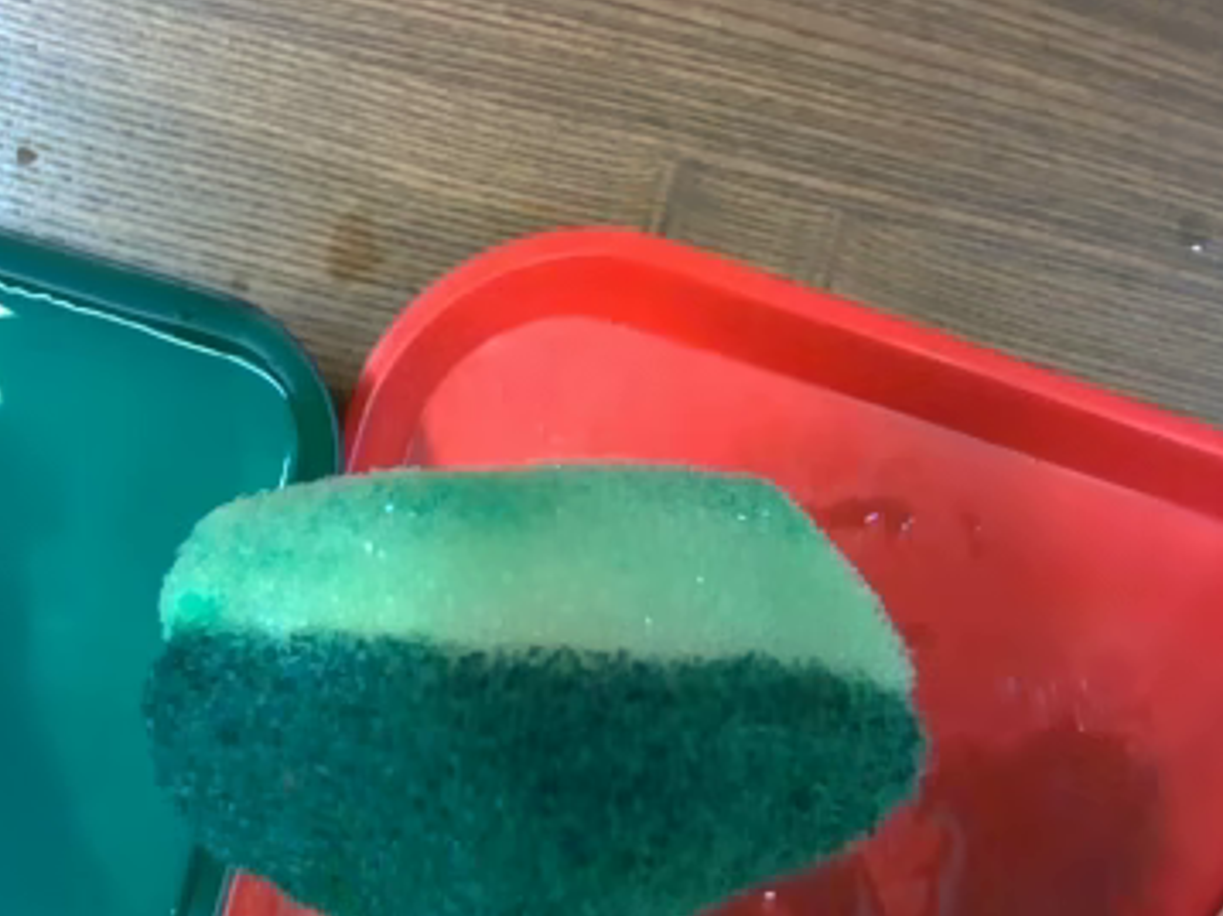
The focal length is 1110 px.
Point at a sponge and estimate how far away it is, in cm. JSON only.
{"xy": [527, 705], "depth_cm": 6.6}
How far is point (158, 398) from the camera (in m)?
0.206
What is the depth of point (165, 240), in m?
0.205
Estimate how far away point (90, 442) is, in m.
0.205
